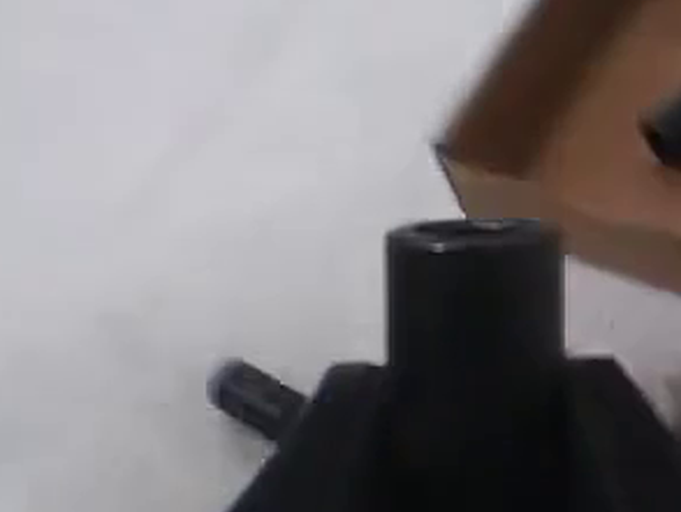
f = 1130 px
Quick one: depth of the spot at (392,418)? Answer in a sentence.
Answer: The spot at (392,418) lies at roughly 4.5 inches from the camera.
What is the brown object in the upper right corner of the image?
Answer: An open cardboard box
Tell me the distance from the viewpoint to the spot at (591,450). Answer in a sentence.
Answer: From the viewpoint of this photo, the spot at (591,450) is 3.8 inches away.
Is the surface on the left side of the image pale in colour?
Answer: Yes, it is pale.
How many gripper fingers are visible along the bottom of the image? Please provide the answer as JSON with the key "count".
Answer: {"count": 2}
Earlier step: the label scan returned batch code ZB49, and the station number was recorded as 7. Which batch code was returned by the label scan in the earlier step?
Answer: ZB49
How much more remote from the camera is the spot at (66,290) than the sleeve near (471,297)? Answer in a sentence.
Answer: Relative to the camera, the spot at (66,290) is deeper than the sleeve near (471,297) by 14.5 inches.
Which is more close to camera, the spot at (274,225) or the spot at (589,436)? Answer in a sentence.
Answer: Of the spot at (589,436) and the spot at (274,225), the one nearer the lens is the spot at (589,436).
